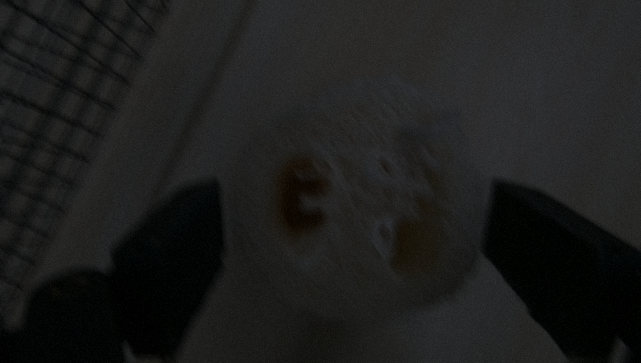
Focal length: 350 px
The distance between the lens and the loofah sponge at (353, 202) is 3.3 in.
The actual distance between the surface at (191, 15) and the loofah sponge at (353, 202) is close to 5.5 in.
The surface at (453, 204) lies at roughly 3.1 in from the camera.
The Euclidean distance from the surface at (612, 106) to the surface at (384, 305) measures 6.3 in.
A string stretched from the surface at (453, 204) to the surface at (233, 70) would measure 5.0 in.
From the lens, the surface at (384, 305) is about 3.3 in away.
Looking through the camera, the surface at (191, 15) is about 6.6 in away.
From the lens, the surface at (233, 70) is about 6.6 in away.
